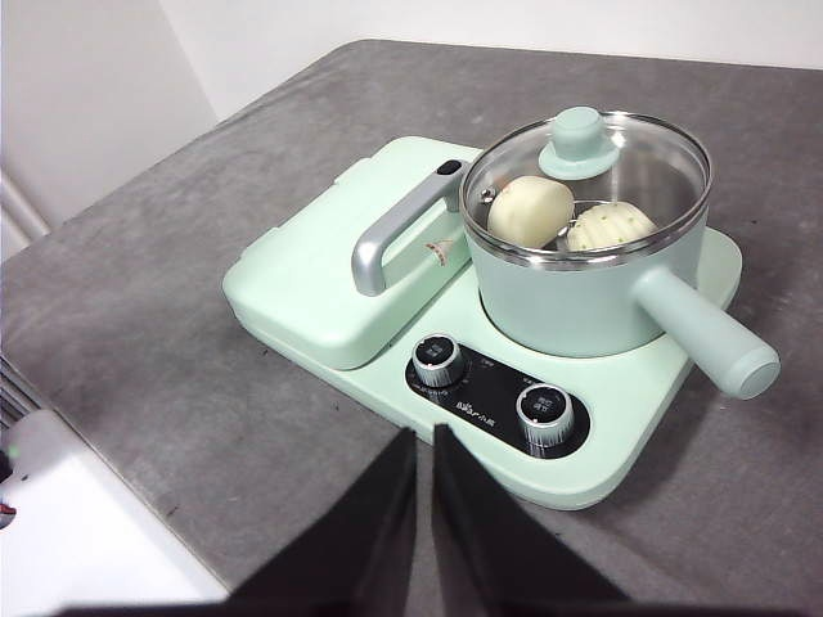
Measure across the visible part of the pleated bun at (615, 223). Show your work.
Actual span ≈ 5.2 cm
Endpoints: (566, 237), (644, 215)
Span in pixels = √((644 - 566)² + (237 - 215)²) = 81 px
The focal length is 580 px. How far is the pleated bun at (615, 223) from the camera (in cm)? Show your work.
Distance = focal length × actual span / span in pixels = 580 × 5.2 / 81 = 37.2 cm
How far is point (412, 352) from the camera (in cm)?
39.9
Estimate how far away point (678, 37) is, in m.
0.744
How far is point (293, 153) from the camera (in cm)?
82.3
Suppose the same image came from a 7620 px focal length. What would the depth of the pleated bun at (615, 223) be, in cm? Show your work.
Distance = focal length × actual span / span in pixels = 7620 × 5.2 / 81 = 489.2 cm
